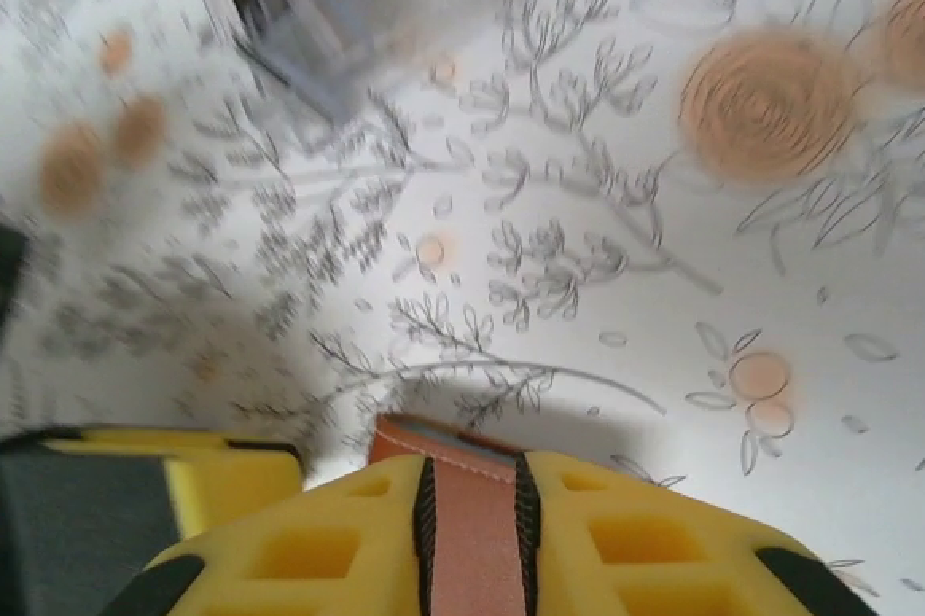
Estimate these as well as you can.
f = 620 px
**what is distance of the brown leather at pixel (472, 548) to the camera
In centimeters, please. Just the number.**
16.7

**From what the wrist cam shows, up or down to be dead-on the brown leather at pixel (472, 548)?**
down

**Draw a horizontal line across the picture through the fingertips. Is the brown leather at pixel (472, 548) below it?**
yes

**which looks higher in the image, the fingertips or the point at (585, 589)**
the fingertips

